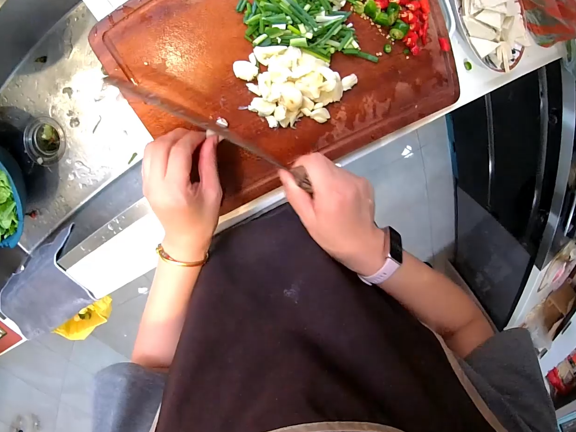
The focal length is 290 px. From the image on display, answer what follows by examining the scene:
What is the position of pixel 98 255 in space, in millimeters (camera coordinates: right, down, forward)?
(-317, 65, 404)

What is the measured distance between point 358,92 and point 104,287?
0.490 meters

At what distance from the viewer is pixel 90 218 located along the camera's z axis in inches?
19.89

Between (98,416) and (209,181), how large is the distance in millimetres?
277

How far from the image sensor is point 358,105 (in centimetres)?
31.9

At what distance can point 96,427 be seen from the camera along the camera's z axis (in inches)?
7.21

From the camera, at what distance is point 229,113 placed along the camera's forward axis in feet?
0.956

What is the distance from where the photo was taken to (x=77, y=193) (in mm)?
495

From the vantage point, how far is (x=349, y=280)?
0.972 feet

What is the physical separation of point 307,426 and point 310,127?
0.292m

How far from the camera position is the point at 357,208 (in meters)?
0.263

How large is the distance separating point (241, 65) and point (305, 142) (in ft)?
0.376

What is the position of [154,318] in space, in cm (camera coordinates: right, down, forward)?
(-15.4, 12.1, 29.6)

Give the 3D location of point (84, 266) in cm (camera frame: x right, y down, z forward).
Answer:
(-34.0, 8.3, 38.9)

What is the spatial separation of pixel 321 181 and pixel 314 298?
4.42 inches

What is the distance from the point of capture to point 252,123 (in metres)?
0.301

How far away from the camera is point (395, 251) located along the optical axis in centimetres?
28.5

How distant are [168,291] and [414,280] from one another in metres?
0.275
